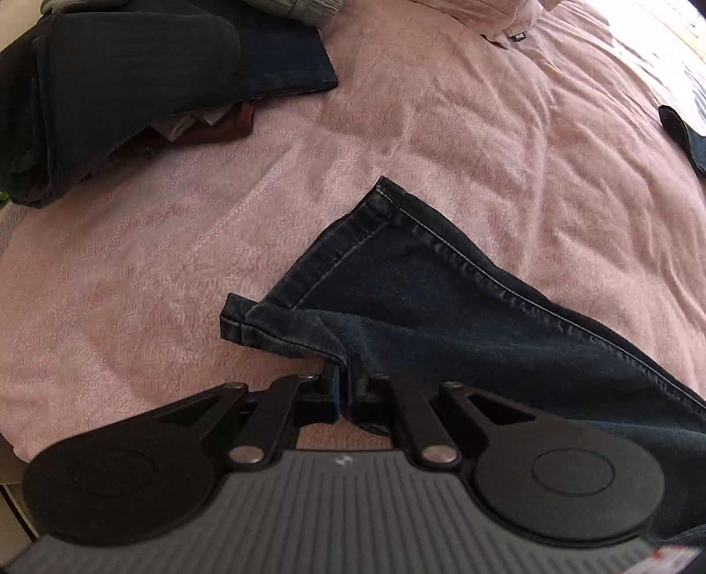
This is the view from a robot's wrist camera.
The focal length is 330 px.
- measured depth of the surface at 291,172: 253 mm.
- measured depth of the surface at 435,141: 260 mm.
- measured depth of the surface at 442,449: 62 mm.
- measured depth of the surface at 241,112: 270 mm.
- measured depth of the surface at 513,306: 196 mm.
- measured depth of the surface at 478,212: 239 mm.
